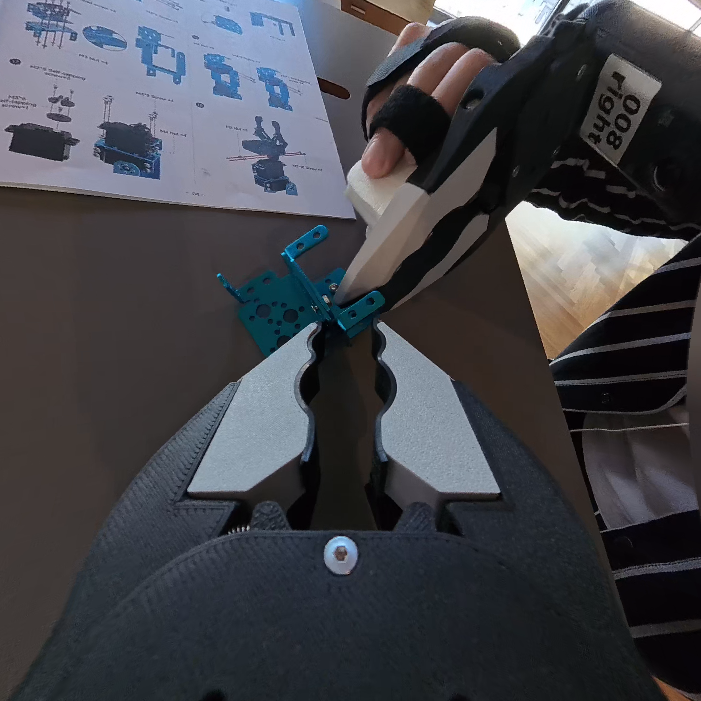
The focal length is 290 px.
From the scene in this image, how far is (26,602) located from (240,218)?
191 millimetres

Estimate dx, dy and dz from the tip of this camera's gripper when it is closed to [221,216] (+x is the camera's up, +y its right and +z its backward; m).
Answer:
(0.068, -0.079, -0.027)

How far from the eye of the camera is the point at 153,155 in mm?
180

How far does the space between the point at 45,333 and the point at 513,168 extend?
233 mm

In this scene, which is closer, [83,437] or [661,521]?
[83,437]

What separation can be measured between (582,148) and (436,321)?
209 millimetres

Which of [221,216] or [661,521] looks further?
[661,521]

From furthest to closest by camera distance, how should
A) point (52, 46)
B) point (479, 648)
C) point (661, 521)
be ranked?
point (661, 521)
point (52, 46)
point (479, 648)

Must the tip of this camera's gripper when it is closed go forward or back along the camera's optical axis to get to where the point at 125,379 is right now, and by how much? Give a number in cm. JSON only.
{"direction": "back", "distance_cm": 2.2}

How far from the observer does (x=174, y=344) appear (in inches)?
5.62

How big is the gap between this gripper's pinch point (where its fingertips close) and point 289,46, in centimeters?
30.5

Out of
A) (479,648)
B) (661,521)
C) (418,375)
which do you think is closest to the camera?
(479,648)

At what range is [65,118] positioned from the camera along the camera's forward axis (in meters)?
0.170

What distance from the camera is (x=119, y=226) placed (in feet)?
0.515

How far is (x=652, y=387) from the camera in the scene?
25.3 centimetres

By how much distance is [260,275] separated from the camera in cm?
17.3

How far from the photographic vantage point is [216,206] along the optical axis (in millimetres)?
182

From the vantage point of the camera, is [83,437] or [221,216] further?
[221,216]

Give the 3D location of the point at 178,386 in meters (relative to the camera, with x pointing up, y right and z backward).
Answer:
(-0.017, -0.080, -0.136)

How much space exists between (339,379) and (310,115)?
0.753 ft

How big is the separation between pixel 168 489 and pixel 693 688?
408 mm

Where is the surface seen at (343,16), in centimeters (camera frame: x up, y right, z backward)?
(38.2, -0.8, -33.7)

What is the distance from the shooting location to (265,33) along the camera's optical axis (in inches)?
10.73

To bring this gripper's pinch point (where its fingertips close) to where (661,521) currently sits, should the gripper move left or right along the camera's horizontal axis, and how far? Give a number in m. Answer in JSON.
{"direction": "right", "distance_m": 0.252}

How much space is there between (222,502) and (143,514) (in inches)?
0.60

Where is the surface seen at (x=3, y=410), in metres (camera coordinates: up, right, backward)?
(-0.023, -0.134, -0.114)

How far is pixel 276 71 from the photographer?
25.5 cm
